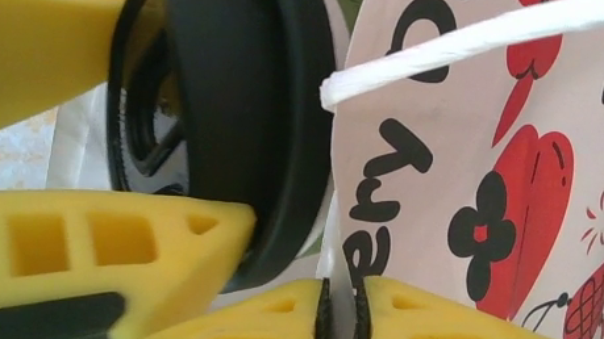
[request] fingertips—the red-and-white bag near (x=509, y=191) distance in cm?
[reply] 7.1 centimeters.
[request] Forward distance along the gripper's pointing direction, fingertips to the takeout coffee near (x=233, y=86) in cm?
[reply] 1.8 centimeters or so.
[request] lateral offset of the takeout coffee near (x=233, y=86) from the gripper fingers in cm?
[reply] Roughly 2.1 centimeters to the left.
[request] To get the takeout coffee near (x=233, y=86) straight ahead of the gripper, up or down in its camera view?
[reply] It has to go up to point at the takeout coffee near (x=233, y=86).
